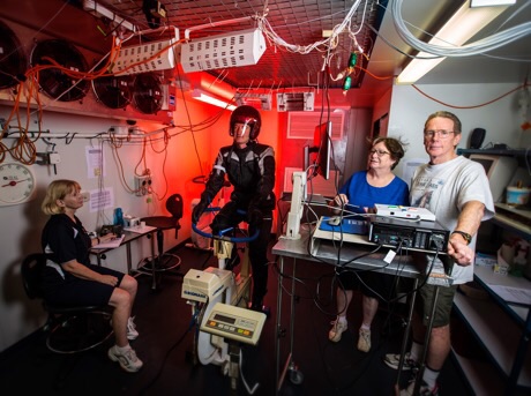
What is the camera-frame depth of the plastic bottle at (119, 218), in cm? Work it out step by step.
Edges: (118, 207), (120, 226)
Physical size parallel to the image plane ≈ 19.9 cm
Size in the image = √((120 - 118)² + (226 - 207)²) = 19 px
Focal length ≈ 250 px
Depth = focal length × physical size / size in the image = 250 × 19.9 / 19 = 261.8 cm
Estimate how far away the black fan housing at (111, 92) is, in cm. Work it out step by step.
Edges: (93, 92), (131, 92)
Physical size parallel to the image plane ≈ 30.7 cm
Size in the image = 131 - 93 = 38 px
Depth = focal length × physical size / size in the image = 250 × 30.7 / 38 = 202.0 cm
